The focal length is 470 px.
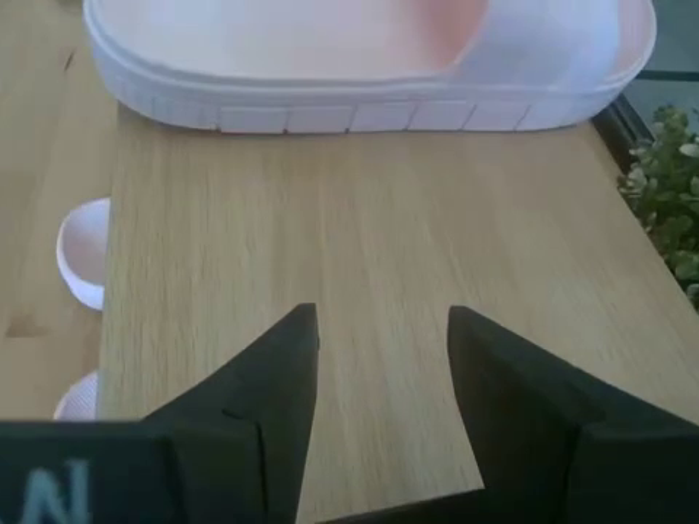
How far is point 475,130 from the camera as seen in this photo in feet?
0.674

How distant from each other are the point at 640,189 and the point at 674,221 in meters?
0.024

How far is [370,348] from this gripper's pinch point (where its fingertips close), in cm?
3.5

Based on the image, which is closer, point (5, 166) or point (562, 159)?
point (562, 159)

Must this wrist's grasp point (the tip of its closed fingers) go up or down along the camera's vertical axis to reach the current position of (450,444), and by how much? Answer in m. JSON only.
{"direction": "down", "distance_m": 0.032}

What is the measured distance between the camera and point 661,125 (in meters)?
0.226

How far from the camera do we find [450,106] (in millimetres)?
189

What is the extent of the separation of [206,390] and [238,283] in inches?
3.18

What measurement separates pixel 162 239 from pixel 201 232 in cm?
1.3

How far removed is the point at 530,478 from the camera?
2.76 inches

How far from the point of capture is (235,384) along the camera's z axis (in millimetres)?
71

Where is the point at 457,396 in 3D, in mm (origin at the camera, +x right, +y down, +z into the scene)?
(22, 27, 97)

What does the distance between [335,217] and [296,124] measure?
42 mm

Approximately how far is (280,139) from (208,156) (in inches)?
1.14

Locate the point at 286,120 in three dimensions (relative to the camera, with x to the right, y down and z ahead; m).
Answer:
(-0.024, -0.054, 0.178)

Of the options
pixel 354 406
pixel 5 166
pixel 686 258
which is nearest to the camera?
pixel 354 406

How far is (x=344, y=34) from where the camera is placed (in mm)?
183

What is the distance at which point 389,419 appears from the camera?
133 millimetres

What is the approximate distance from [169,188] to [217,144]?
27 millimetres

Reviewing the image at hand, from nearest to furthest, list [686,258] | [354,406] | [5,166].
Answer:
[354,406]
[686,258]
[5,166]

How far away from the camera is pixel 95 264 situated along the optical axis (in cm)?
28.8

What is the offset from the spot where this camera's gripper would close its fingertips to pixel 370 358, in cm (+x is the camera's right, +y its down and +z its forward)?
(-0.1, 1.0, 3.2)

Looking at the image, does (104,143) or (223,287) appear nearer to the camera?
(223,287)

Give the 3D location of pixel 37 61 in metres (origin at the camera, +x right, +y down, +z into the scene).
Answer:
(-0.261, -0.167, 0.384)

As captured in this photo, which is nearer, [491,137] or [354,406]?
[354,406]

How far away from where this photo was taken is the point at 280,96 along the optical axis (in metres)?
0.168

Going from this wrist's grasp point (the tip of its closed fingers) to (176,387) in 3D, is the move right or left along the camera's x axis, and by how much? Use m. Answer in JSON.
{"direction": "left", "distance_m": 0.054}
